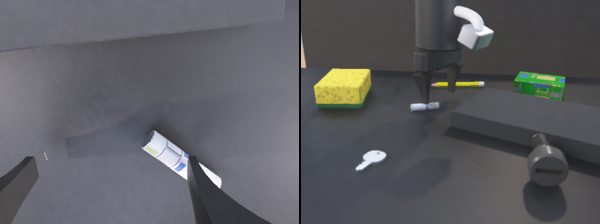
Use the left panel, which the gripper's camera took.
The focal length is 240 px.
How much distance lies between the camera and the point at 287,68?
0.354 ft

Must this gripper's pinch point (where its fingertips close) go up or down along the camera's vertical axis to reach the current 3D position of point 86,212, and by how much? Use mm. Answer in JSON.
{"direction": "down", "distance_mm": 33}

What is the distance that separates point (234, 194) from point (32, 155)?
0.364 feet

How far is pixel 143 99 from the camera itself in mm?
114

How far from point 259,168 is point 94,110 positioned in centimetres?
9.1

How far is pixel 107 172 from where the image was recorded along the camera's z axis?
0.13 meters

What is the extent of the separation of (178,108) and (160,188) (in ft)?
0.16

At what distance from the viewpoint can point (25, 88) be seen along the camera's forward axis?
0.369 ft

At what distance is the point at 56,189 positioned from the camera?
0.13m

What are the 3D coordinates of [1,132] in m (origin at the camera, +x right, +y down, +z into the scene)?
(-0.074, 0.010, 0.121)

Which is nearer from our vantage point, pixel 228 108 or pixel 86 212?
pixel 228 108

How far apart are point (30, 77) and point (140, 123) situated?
5.5cm

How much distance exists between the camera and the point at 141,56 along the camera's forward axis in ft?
0.35

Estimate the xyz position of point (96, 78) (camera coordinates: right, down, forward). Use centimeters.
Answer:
(-2.4, -1.5, 11.0)

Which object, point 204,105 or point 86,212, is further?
point 86,212

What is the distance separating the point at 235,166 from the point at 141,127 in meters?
0.05

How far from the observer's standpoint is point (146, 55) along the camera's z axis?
0.348 feet

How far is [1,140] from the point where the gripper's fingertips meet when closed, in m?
0.06

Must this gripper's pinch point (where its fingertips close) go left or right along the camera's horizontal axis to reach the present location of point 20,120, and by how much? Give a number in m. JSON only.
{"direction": "left", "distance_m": 0.045}

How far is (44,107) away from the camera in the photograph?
0.379ft

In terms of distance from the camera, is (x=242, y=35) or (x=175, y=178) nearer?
(x=242, y=35)

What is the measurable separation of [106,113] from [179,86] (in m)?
0.04

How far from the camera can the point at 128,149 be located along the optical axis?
0.12 m

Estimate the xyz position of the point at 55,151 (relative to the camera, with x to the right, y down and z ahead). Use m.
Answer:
(-0.048, 0.021, 0.125)

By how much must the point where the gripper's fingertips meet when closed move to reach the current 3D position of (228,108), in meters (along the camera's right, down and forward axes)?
(0.056, -0.027, 0.001)
